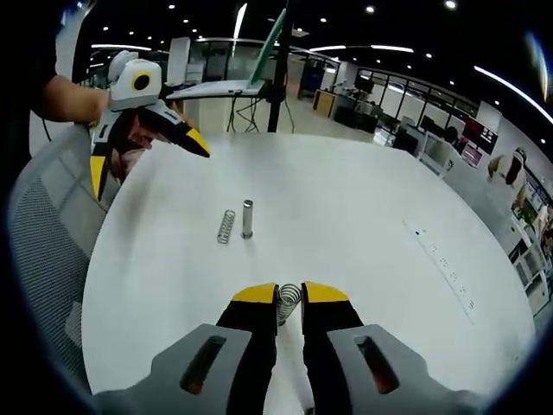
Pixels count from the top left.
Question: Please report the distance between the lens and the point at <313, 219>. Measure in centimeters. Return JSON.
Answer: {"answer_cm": 29.4}

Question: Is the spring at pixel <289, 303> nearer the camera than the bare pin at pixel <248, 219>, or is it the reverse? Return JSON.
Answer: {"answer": "spring"}

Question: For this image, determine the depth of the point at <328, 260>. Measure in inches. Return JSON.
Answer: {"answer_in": 9.2}

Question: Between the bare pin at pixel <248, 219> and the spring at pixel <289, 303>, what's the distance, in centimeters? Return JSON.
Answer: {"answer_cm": 13.0}

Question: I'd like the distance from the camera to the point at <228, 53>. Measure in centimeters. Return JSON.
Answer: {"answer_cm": 384.5}

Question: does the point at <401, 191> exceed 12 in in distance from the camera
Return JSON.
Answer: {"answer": true}

